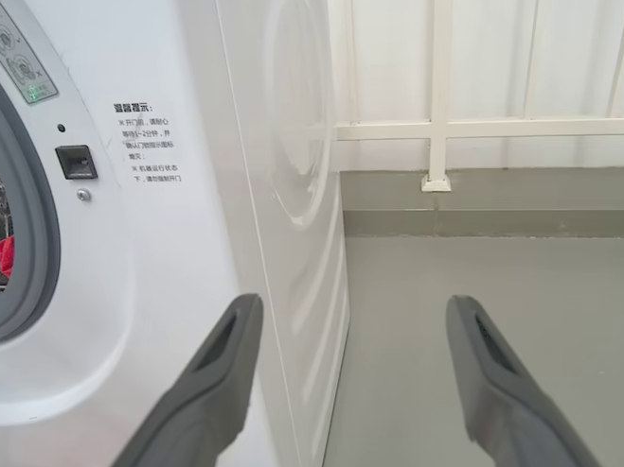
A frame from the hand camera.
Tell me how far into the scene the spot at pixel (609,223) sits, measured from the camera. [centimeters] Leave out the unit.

103.6

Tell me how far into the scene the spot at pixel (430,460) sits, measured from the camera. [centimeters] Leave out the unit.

59.0

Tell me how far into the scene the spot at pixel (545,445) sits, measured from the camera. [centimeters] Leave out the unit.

6.6

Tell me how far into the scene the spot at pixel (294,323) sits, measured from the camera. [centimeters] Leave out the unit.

44.7

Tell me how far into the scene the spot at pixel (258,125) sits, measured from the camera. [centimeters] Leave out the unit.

35.0

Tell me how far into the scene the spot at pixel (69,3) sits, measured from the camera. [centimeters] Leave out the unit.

24.5

